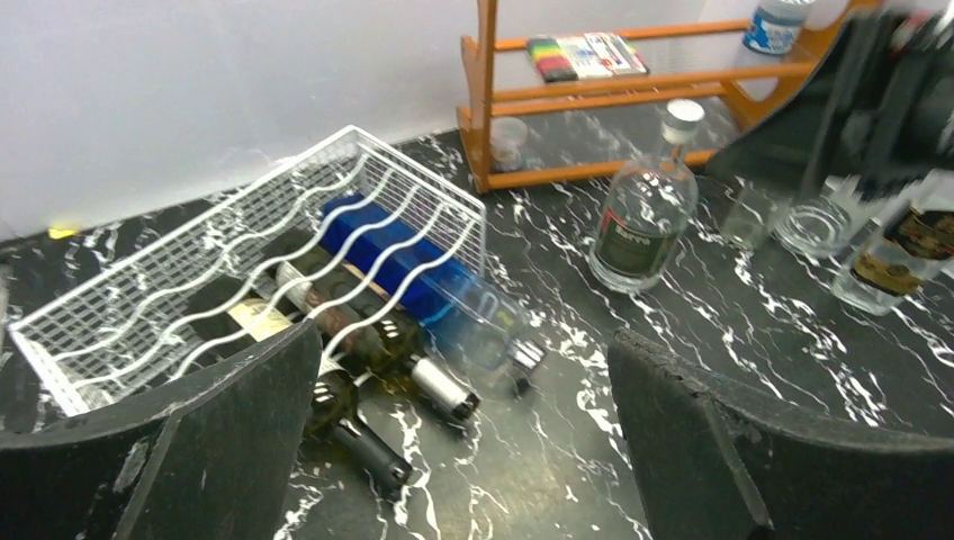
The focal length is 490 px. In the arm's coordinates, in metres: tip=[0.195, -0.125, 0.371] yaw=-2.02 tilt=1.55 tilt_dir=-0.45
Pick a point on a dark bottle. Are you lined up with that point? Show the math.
Dark bottle: at (335, 422)
Where the gripper would land if it went straight down: below the picture
Error right in the picture ≈ -0.111 m
Error up in the picture ≈ 0.093 m
Picture right, in the arm's axes = (cos(yaw), sin(yaw)) = (cos(-2.02), sin(-2.02)) = (-0.434, -0.901)
Picture up, in the arm's axes = (-sin(yaw), cos(yaw)) = (0.901, -0.434)
Move = error right * picture right + error up * picture up = -0.111 * (-0.434, -0.901) + 0.093 * (0.901, -0.434) = (0.132, 0.060) m
Target = tip + move = (0.195, -0.125) + (0.132, 0.060) = (0.327, -0.065) m
Length of the move = sqrt(0.132^2 + 0.060^2) = 0.145 m
Lined up (within 0.02 m)? 0.145 >= 0.02, so no
